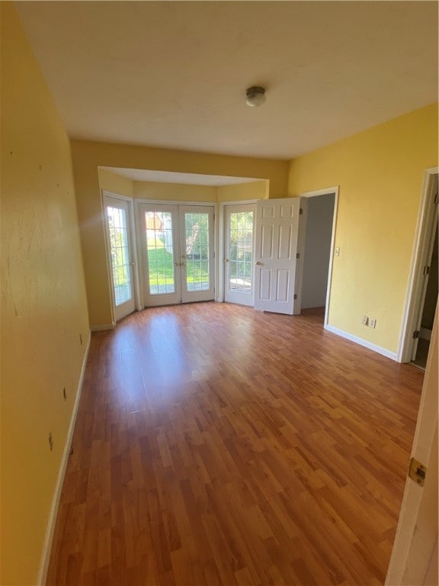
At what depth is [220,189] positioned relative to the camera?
524 cm

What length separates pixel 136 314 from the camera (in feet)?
15.8

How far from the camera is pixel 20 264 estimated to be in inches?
47.1

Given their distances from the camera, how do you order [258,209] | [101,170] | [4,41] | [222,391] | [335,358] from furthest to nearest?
[258,209] > [101,170] > [335,358] > [222,391] > [4,41]

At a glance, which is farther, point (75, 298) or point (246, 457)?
point (75, 298)

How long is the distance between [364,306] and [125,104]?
3.43 metres

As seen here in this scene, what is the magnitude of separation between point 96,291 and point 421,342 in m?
4.60

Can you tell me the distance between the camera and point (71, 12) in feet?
4.63

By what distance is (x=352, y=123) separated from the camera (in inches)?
115

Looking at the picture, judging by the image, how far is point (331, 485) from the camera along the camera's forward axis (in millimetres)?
1584

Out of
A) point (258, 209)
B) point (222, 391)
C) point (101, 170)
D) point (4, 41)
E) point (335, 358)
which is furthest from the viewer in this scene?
point (258, 209)

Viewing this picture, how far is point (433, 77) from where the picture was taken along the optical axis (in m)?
2.01

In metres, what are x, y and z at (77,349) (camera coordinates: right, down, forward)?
(-1.40, 0.56, 2.61)

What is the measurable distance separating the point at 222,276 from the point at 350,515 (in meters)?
4.50

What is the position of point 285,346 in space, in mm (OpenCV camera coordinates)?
(873, 701, 3520)

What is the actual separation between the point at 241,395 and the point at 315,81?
267 cm

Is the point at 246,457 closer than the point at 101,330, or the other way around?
the point at 246,457

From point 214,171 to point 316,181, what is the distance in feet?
5.04

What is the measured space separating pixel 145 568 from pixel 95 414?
124 cm

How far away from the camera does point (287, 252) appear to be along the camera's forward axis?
4504mm

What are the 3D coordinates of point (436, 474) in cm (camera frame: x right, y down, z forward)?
(50, 42, 61)

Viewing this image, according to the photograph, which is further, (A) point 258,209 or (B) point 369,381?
(A) point 258,209

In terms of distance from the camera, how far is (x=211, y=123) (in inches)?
111
